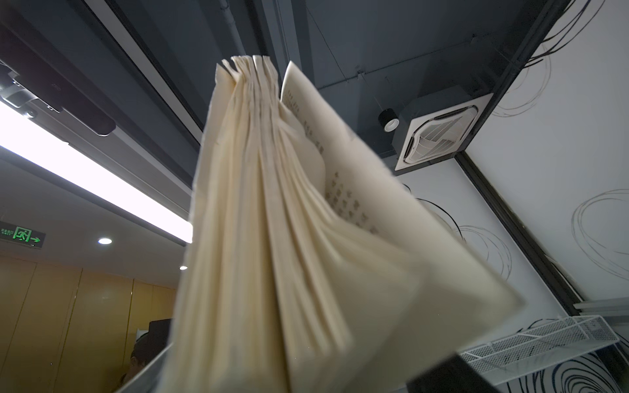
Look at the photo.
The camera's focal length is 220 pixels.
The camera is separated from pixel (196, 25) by 1.98 m.
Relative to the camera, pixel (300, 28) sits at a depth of 2.14 m.
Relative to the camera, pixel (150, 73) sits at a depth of 1.40 m.
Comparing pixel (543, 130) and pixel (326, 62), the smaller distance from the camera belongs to pixel (543, 130).
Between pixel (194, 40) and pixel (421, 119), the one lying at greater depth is pixel (421, 119).
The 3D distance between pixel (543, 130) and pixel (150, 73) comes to 1.90 m.
